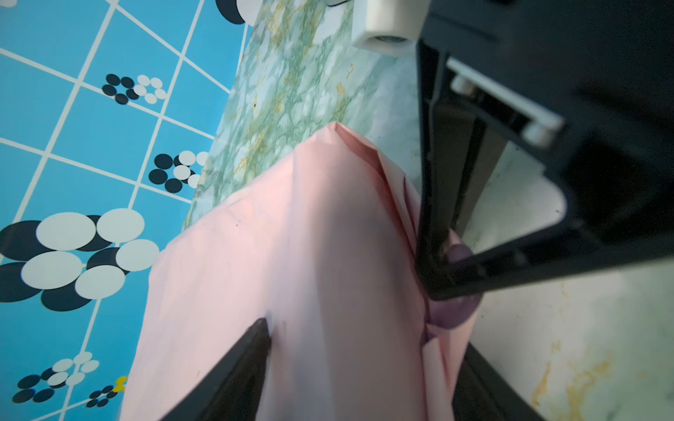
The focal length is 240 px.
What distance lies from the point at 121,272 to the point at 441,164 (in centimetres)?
54.6

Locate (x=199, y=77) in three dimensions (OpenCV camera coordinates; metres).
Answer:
(-0.256, -0.187, 0.397)

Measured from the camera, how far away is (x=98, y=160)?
1.136 ft

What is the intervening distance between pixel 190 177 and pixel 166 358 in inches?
14.30

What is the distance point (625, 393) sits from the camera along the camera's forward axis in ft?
0.268

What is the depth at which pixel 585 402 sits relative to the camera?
8.7 cm

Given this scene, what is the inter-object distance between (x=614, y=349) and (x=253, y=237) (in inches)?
6.04

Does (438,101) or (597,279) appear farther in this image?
(597,279)

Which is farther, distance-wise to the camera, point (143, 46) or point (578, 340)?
point (143, 46)

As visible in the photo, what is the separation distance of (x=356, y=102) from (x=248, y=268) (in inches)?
5.69

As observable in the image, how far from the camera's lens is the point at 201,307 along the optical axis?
0.132 metres

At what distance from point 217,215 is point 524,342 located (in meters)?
0.170

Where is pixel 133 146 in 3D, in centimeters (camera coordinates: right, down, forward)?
(-34.0, -7.2, 36.5)

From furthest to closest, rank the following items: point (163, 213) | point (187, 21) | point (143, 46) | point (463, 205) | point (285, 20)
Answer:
point (163, 213)
point (187, 21)
point (143, 46)
point (285, 20)
point (463, 205)

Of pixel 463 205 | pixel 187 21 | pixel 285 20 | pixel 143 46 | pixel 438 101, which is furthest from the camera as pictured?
pixel 187 21

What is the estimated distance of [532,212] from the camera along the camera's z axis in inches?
4.29

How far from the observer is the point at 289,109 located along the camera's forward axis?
26.3 centimetres

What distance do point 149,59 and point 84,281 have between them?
1.111 feet

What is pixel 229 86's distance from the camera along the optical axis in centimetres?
42.8

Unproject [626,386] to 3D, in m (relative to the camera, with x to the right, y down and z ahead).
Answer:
(0.096, 0.063, 0.082)

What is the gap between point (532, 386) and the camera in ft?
0.317

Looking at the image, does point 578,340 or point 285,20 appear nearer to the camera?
point 578,340

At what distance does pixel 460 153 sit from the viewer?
71 millimetres
